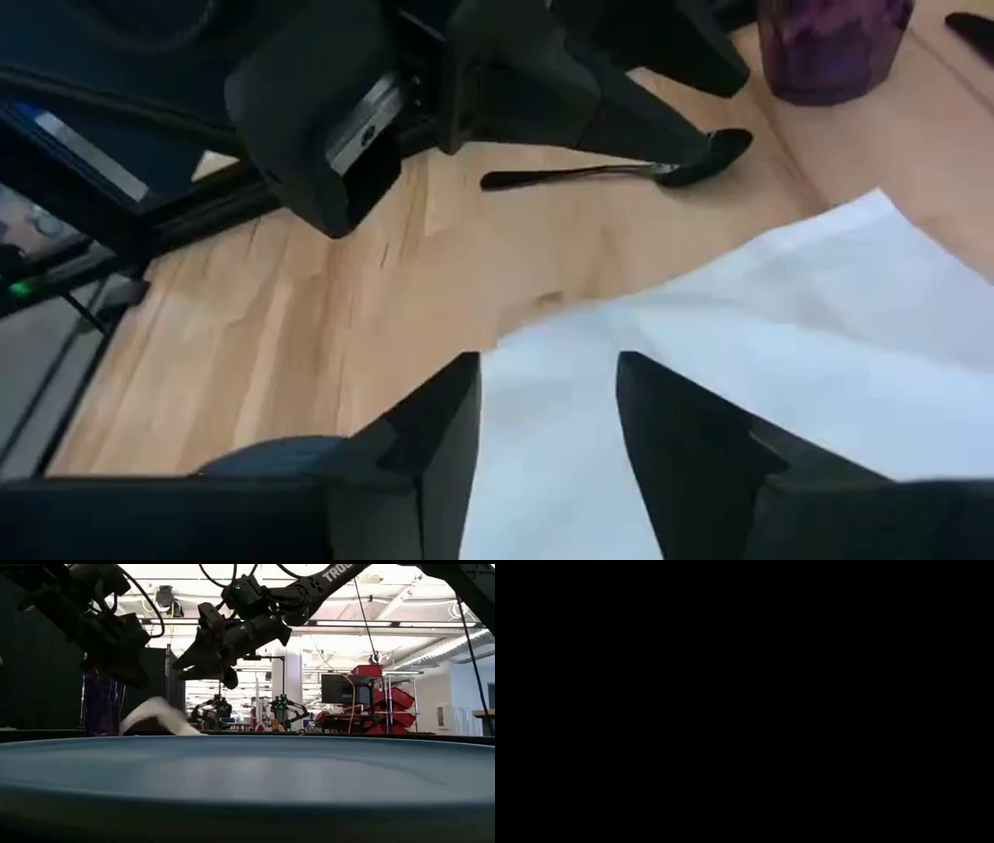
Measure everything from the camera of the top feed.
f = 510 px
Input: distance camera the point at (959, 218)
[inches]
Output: 8.4 inches.
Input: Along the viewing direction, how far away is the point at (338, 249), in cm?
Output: 38.3 centimeters.
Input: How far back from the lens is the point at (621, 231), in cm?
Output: 28.3 centimeters.
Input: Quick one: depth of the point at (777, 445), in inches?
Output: 2.6 inches.
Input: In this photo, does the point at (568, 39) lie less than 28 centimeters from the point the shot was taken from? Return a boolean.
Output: True
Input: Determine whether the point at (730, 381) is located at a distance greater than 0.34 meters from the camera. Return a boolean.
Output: False
